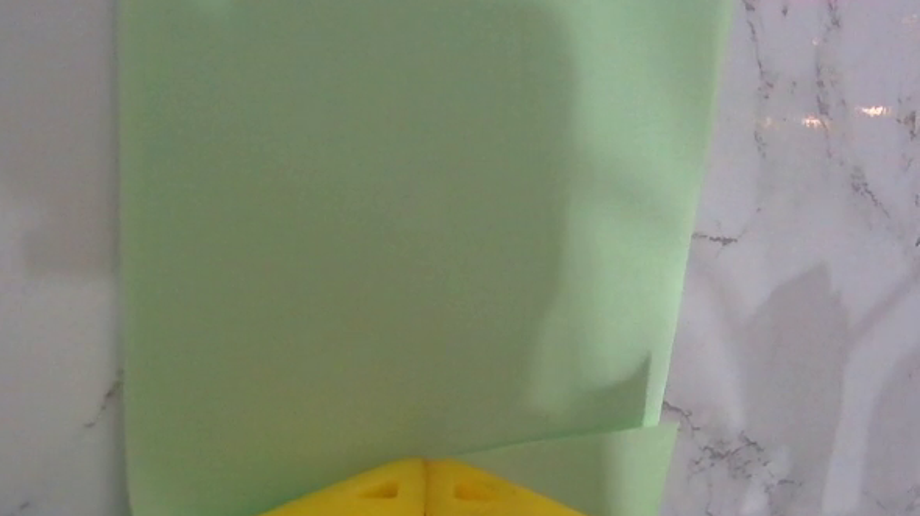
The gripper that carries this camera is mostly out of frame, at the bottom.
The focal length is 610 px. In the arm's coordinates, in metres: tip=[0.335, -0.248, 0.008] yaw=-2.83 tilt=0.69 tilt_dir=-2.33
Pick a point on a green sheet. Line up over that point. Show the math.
Green sheet: at (412, 158)
Going straight down, the gripper lands at: (425, 493)
Offset right in the image: about -0.004 m
Offset up in the image: about 0.051 m
Image right, in the arm's axes = (cos(yaw), sin(yaw)) = (cos(-2.83), sin(-2.83)) = (-0.952, -0.307)
Image up, in the arm's axes = (-sin(yaw), cos(yaw)) = (0.307, -0.952)
Move = offset right * image right + offset up * image up = -0.004 * (-0.952, -0.307) + 0.051 * (0.307, -0.952) = (0.019, -0.047) m
Goal = tip + move = (0.335, -0.248) + (0.019, -0.047) = (0.354, -0.295) m
Length of the move = sqrt(0.019^2 + (-0.047)^2) = 0.051 m
Lined up to begin with (within 0.02 m)? 0.051 >= 0.02, so no
